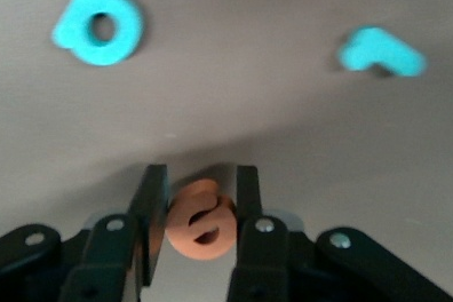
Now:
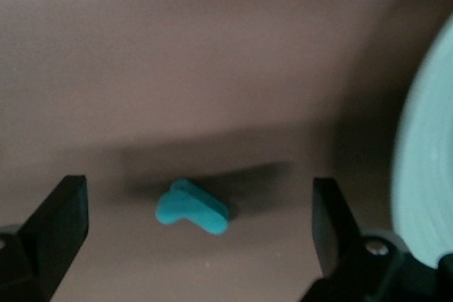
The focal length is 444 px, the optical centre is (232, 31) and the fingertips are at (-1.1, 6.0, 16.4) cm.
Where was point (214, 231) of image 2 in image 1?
[410, 73]
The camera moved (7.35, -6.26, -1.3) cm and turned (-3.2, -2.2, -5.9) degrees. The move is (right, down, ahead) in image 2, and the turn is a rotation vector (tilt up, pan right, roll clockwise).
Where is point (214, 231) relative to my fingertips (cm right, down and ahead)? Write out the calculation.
In image 1: (410, 73)
Lens distortion: small
Corrected for the turn = (410, 73) rotated by (3.2, 2.2, 5.9) degrees = (425, 68)
Shift in x = 425 - 214 = 211 px
Pixels from centre = 425 - 232 = 193 px
Depth = (focal length * move right - pixels from centre * move ahead) / shift = (444 * 7.35 - 193 * (-1.3)) / 211 = (3263.4 - (-250.9)) / 211 = 3514.3 / 211 = 16.7 cm
Right of the camera = (x - centre x) * depth / focal length = (214 - 232) * 16.7 / 444 = -0.7 cm
Down from the camera = (y - centre y) * depth / focal length = (231 - 31) * 16.7 / 444 = 7.5 cm
From the fingertips = (right, down, depth) - fingertips = (-0.7, 7.5, 16.7) - (-1.1, 6.0, 16.4) = (0.4, 1.5, 0.3) cm
If I closed now, would that point be between the fingertips? maybe
